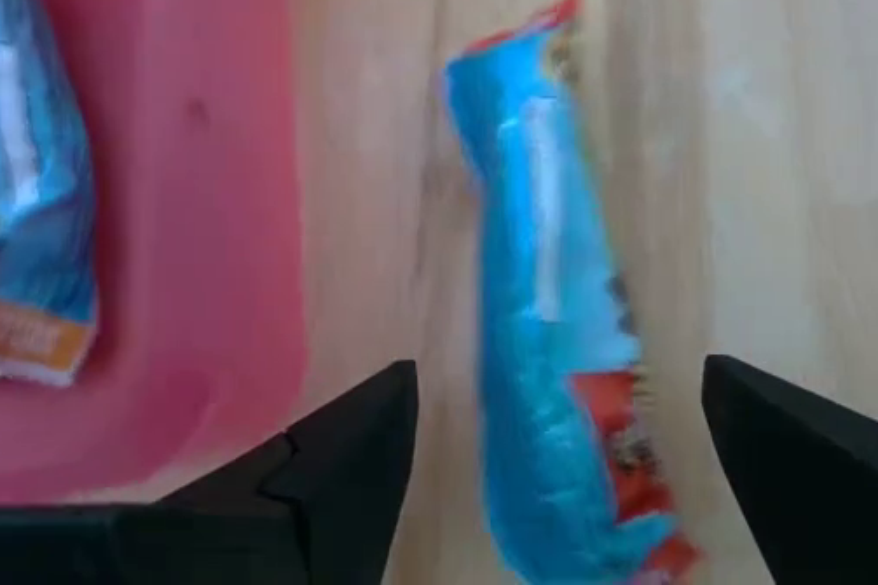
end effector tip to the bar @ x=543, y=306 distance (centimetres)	1.6
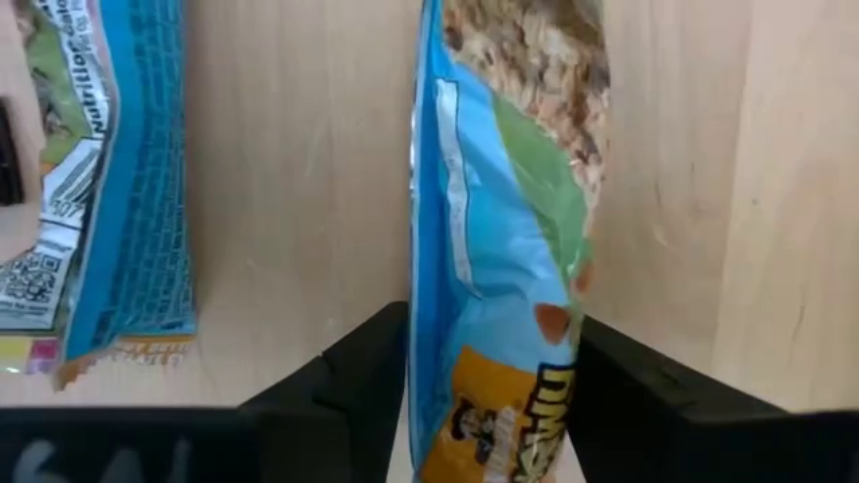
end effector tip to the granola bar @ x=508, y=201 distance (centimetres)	4.8
